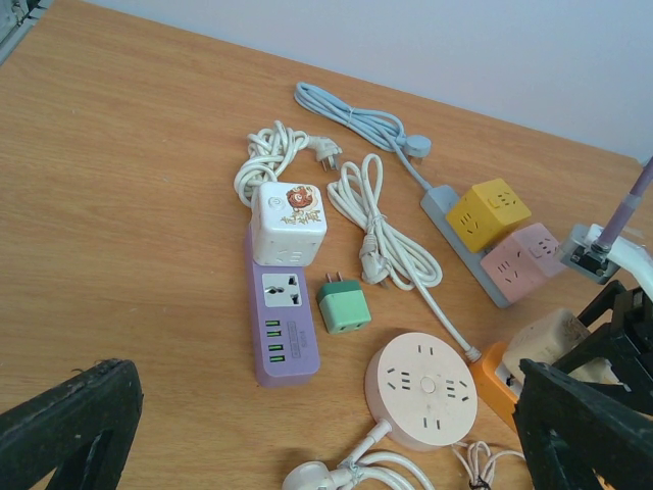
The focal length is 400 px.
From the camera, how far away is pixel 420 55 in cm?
65.4

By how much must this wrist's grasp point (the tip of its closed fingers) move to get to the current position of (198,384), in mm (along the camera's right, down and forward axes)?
(-103, 82, 229)

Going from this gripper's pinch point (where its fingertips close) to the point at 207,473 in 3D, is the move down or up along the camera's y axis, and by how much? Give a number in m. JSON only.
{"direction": "down", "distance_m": 0.137}

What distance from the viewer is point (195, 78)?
0.54m

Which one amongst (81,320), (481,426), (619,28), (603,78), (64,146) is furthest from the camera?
(603,78)

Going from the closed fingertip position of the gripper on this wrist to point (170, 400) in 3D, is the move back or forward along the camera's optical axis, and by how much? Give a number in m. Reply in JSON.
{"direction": "forward", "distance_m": 0.216}

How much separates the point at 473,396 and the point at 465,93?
552mm

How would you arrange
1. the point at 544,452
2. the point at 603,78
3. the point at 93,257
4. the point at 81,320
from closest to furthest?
the point at 544,452 < the point at 81,320 < the point at 93,257 < the point at 603,78

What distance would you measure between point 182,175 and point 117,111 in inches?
4.65

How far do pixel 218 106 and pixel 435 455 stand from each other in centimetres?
47.1

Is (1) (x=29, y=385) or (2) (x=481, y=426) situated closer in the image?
(1) (x=29, y=385)

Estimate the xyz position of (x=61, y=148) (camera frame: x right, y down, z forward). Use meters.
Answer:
(-0.273, -0.097, 0.412)

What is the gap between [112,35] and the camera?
543 millimetres

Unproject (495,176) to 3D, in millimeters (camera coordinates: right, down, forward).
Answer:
(276, -106, 637)

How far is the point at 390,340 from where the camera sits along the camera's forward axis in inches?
15.95

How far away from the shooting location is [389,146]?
0.57m

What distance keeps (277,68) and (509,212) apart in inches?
15.97

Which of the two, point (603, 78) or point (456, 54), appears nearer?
point (456, 54)

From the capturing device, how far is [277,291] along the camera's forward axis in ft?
1.19

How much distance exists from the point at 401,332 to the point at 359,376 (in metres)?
0.07

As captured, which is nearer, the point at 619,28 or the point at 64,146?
the point at 64,146

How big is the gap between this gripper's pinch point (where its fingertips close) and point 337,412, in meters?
0.28

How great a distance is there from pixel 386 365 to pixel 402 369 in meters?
0.02

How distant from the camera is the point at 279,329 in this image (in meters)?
0.34

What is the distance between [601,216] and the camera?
671mm

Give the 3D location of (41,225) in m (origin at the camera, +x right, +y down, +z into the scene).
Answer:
(-0.256, -0.015, 0.359)

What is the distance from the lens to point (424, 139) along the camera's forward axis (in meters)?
0.57
